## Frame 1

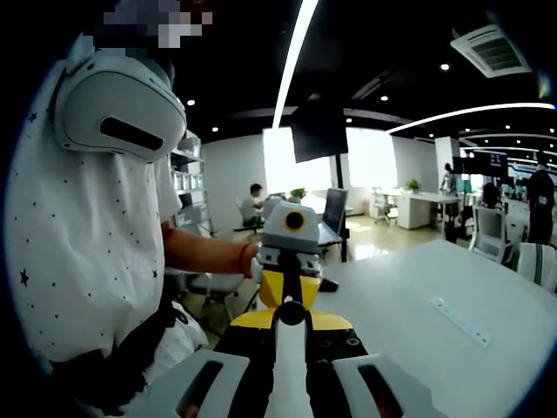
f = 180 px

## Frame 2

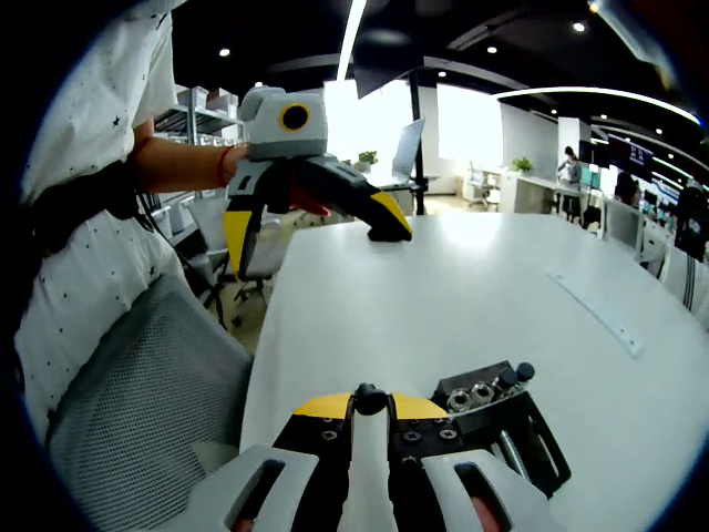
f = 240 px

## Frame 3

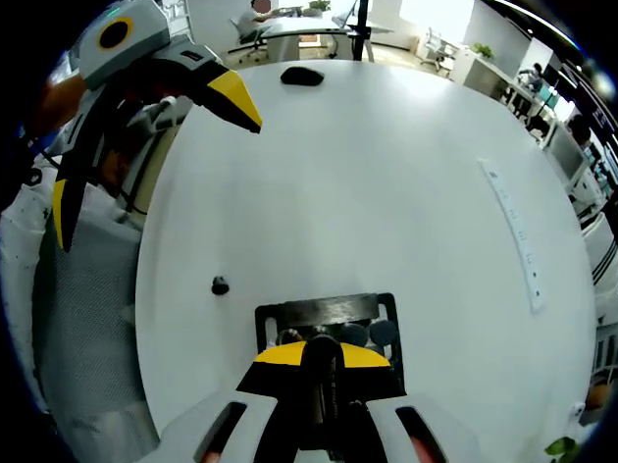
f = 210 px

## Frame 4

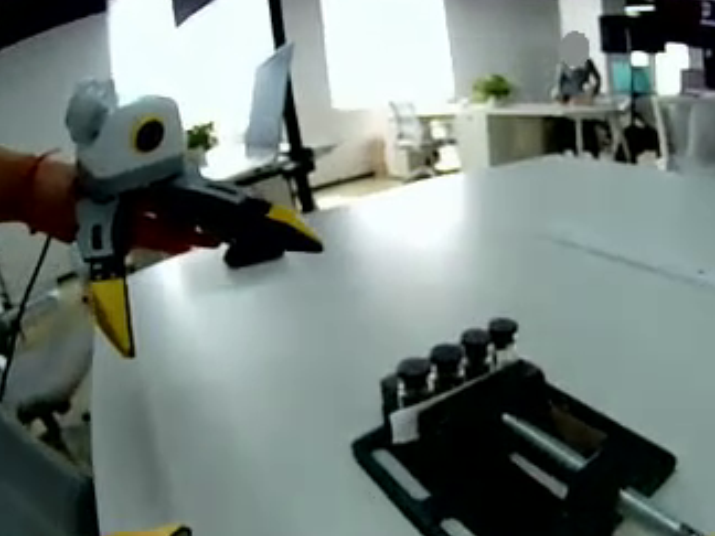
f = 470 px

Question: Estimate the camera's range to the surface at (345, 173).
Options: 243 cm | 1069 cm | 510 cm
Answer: 510 cm

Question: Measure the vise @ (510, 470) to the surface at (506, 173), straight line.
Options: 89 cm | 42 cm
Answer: 89 cm

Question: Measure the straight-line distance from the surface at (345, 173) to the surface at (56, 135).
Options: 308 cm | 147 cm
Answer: 308 cm

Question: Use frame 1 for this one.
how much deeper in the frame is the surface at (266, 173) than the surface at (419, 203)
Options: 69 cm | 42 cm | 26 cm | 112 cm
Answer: 112 cm

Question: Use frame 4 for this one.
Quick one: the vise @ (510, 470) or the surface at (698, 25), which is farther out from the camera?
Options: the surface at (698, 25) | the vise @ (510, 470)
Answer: the surface at (698, 25)

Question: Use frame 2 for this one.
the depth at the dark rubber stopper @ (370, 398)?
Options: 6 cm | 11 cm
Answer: 11 cm

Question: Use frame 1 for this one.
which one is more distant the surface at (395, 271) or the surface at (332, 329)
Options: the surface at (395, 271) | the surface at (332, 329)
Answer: the surface at (395, 271)

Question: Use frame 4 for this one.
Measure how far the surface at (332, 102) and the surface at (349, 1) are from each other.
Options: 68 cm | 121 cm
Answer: 121 cm

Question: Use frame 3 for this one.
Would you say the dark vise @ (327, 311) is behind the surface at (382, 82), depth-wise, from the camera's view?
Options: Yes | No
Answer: No

